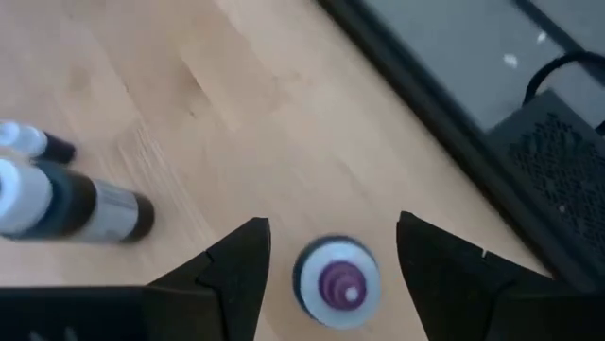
Split the photo with one vertical cut so the purple-topped bottle at x=337, y=282 and the dark frame rail at x=444, y=123 land in different parts: is the dark frame rail at x=444, y=123 in the left or right part? Right
If the robot's rightward approach in the camera view was meant to end in line with the dark frame rail at x=444, y=123, which error did it make, overshot or stopped short? Stopped short
Suppose a laser rangefinder on the camera measures both. Which reflection returns later, the dark frame rail at x=444, y=123 or the purple-topped bottle at x=337, y=282? The dark frame rail
